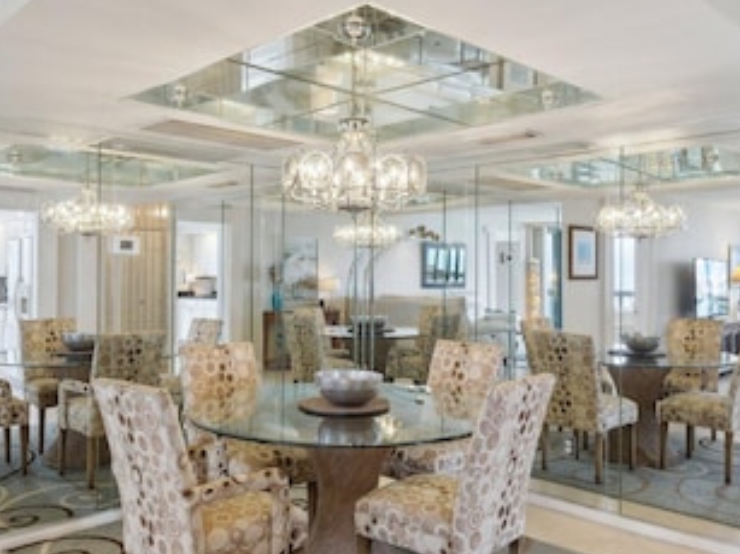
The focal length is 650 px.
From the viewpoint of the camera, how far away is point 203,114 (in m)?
3.77

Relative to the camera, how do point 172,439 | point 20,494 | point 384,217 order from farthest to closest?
point 384,217
point 20,494
point 172,439

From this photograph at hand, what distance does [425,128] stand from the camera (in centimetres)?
435

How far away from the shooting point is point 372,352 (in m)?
6.00

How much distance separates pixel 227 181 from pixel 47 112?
4.96ft

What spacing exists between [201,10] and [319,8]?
1.34ft

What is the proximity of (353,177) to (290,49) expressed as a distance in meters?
0.68

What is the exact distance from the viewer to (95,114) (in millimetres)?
3644

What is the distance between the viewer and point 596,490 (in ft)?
13.5

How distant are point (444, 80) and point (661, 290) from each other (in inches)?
73.3

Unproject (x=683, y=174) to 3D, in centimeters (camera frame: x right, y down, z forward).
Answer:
(196, -64, 409)

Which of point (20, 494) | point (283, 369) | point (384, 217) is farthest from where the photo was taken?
point (384, 217)

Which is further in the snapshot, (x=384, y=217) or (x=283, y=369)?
(x=384, y=217)

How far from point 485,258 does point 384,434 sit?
2530 millimetres

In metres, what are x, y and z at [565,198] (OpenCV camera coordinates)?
(1.36, -0.55, 4.54)

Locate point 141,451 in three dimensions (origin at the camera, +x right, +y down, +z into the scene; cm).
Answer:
(-81, 62, 233)

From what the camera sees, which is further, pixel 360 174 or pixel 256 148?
pixel 256 148

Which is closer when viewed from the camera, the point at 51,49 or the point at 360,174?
the point at 51,49

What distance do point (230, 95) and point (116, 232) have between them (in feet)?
3.86

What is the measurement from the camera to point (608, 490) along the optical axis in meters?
4.09

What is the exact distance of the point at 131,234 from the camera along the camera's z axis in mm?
4219

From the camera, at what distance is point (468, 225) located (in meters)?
5.07

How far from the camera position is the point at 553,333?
4.39 metres
